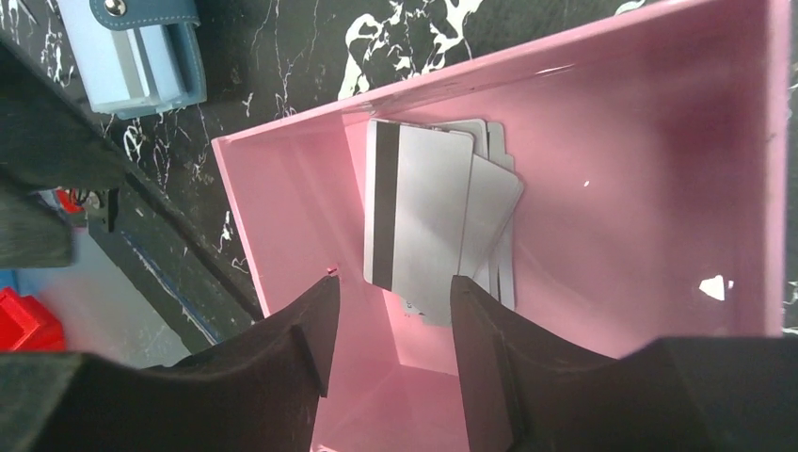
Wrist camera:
Relative to the gripper, the pink tray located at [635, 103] is on the right.
The horizontal offset in the image from the tool tip to the card holder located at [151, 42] is 15.3 centimetres to the left.
Ignoring sideways offset, the pink tray is ahead of the fingertips along the gripper's pointing direction by 4.2 centimetres.
